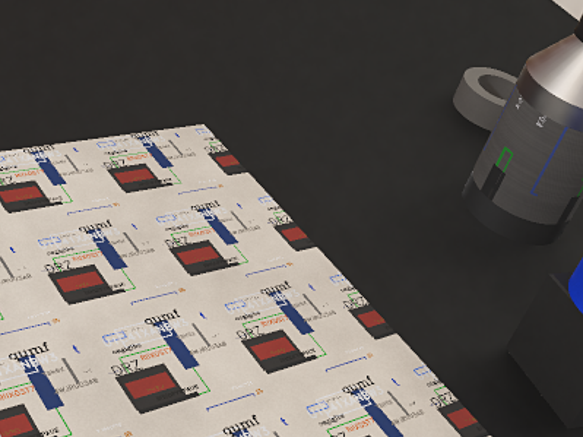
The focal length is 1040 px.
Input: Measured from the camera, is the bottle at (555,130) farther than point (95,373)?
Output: Yep.
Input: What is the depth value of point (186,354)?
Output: Approximately 381 mm.
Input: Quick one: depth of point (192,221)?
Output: Approximately 445 mm.
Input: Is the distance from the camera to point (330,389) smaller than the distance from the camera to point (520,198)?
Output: Yep.
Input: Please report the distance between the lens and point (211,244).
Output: Approximately 436 mm.
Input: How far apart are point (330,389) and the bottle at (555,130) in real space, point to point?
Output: Approximately 217 mm.
